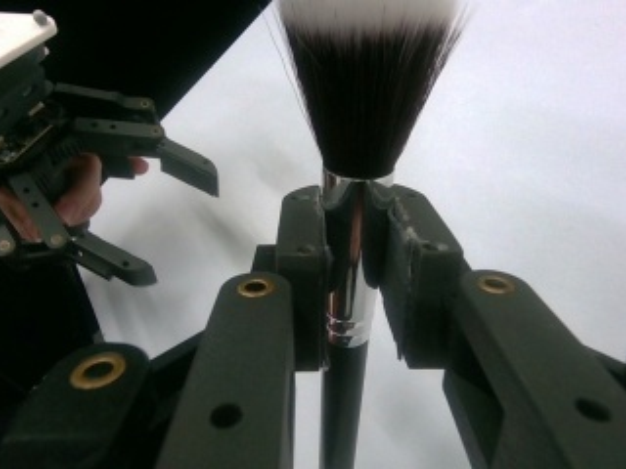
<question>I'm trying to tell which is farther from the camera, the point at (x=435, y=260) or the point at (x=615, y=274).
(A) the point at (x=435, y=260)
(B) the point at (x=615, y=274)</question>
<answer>(B) the point at (x=615, y=274)</answer>
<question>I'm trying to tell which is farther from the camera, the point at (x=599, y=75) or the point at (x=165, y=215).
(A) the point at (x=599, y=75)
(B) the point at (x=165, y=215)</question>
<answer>(B) the point at (x=165, y=215)</answer>
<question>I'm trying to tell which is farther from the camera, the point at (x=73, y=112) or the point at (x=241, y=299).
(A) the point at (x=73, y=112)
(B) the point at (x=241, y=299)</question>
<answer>(A) the point at (x=73, y=112)</answer>
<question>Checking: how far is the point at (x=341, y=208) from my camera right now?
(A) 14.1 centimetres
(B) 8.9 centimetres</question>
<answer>(B) 8.9 centimetres</answer>
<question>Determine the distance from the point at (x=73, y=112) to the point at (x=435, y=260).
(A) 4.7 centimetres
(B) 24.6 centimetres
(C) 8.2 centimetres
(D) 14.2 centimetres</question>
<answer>(B) 24.6 centimetres</answer>
